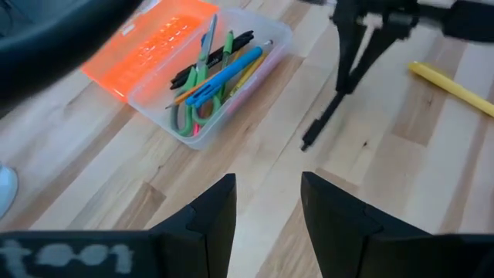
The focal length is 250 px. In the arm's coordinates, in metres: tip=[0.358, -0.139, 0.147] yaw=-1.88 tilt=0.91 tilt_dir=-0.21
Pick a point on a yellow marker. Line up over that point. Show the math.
Yellow marker: pixel (424, 69)
Going straight down, the gripper lands at: (280, 245)
Offset right in the picture ~ 0.188 m
Offset up in the picture ~ 0.190 m
Picture right, in the arm's axes = (cos(yaw), sin(yaw)) = (cos(-1.88), sin(-1.88)) = (-0.304, -0.953)
Picture up, in the arm's axes = (-sin(yaw), cos(yaw)) = (0.953, -0.304)
Move = offset right * picture right + offset up * picture up = 0.188 * (-0.304, -0.953) + 0.190 * (0.953, -0.304) = (0.124, -0.237) m
Goal = tip + move = (0.358, -0.139) + (0.124, -0.237) = (0.482, -0.376) m
Distance to move = sqrt(0.124**2 + (-0.237)**2) = 0.267 m
Lined up before the move (within 0.02 m)? 0.267 >= 0.02, so no
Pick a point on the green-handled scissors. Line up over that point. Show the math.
Green-handled scissors: pixel (197, 74)
Going straight down, the gripper lands at: (280, 245)
Offset right in the picture ~ -0.097 m
Offset up in the picture ~ 0.214 m
Picture right, in the arm's axes = (cos(yaw), sin(yaw)) = (cos(-1.88), sin(-1.88)) = (-0.304, -0.953)
Picture up, in the arm's axes = (-sin(yaw), cos(yaw)) = (0.953, -0.304)
Move = offset right * picture right + offset up * picture up = -0.097 * (-0.304, -0.953) + 0.214 * (0.953, -0.304) = (0.233, 0.027) m
Goal = tip + move = (0.358, -0.139) + (0.233, 0.027) = (0.591, -0.112) m
Distance to move = sqrt(0.233**2 + 0.027**2) = 0.235 m
Lined up before the move (within 0.02 m)? 0.235 >= 0.02, so no
